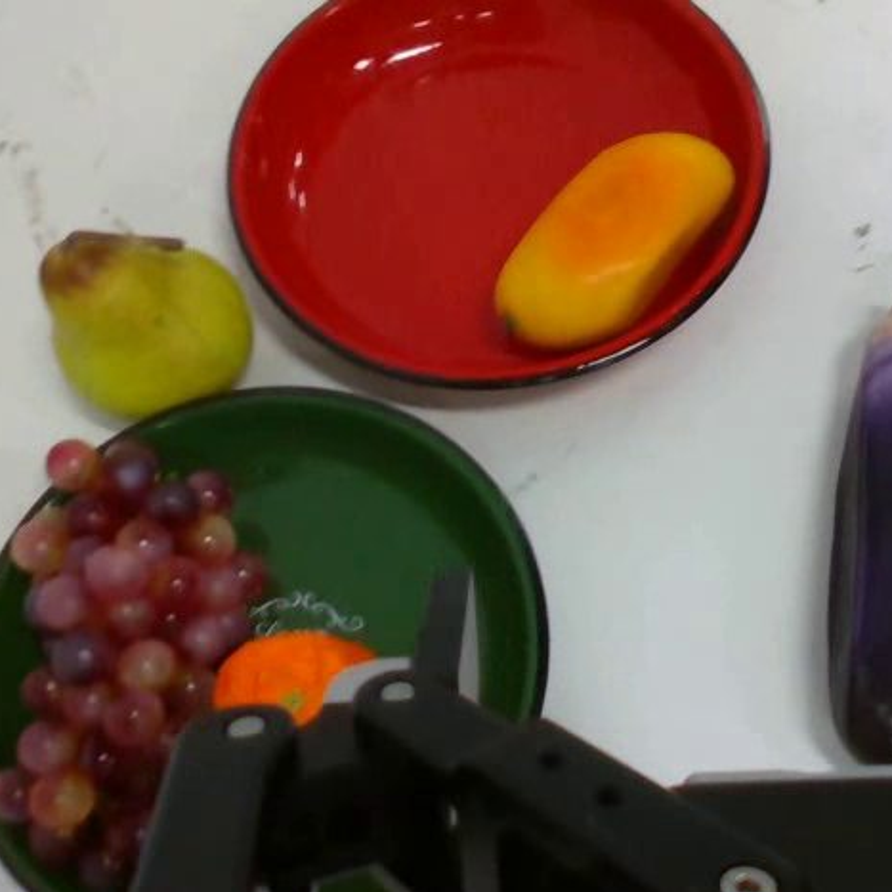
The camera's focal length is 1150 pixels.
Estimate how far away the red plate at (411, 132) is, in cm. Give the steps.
Actual size ≈ 23.3 cm
Opposite edges: (230, 193), (763, 193)
Size in the image = 763 - 230 = 533 px
Depth = focal length * actual size / size in the image = 1150 * 23.3 / 533 = 50.3 cm
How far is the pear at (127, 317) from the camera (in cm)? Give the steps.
Actual size ≈ 7.3 cm
Opposite edges: (53, 342), (235, 282)
Size in the image = sqrt((235 - 53)^2 + (342 - 282)^2) = 192 px
Depth = focal length * actual size / size in the image = 1150 * 7.3 / 192 = 43.7 cm
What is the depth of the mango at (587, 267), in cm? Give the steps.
Actual size ≈ 11.5 cm
Opposite edges: (528, 343), (693, 135)
Size in the image = sqrt((693 - 528)^2 + (343 - 135)^2) = 265 px
Depth = focal length * actual size / size in the image = 1150 * 11.5 / 265 = 49.9 cm
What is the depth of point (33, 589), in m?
0.424
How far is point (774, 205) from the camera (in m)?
0.536
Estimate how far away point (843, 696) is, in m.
0.412
